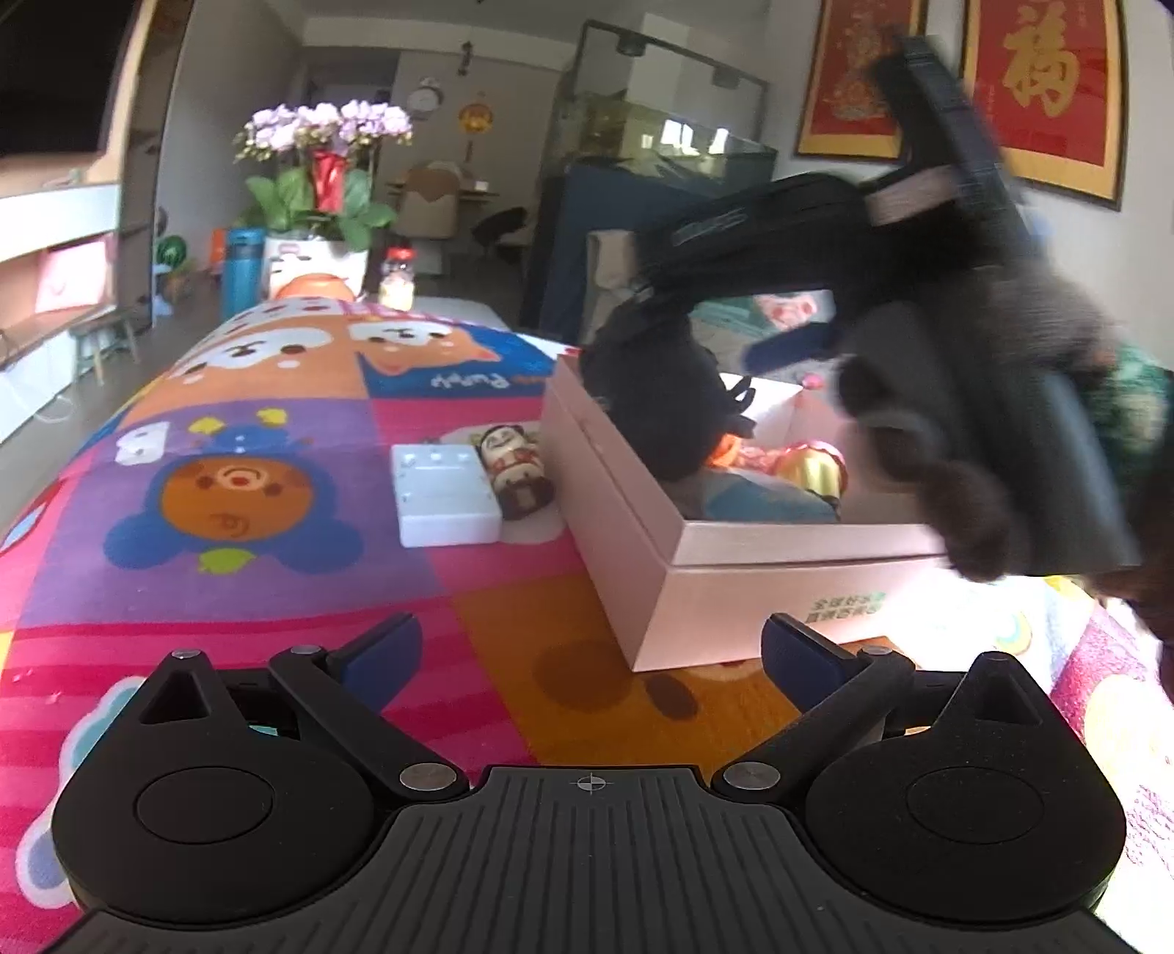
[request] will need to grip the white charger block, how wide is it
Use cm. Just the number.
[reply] 5
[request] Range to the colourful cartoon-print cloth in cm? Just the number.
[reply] 22
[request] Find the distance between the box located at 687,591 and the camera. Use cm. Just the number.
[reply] 18
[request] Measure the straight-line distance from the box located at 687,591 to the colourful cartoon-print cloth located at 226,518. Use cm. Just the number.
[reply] 21
